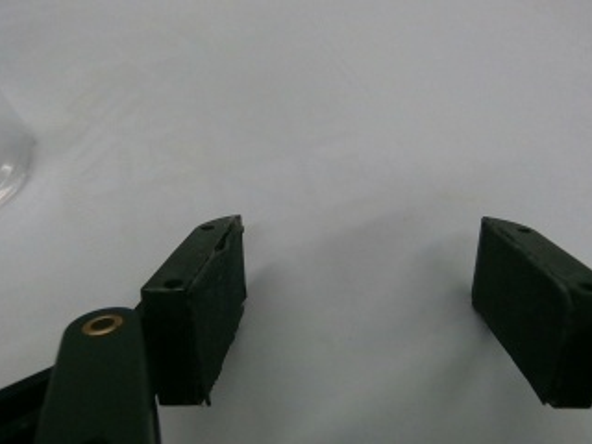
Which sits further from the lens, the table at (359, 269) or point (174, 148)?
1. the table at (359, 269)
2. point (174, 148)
2
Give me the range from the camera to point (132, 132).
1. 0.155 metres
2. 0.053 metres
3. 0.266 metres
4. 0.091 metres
1
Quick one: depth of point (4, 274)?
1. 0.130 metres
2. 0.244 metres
1
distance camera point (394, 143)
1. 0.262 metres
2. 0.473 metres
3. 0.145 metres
3
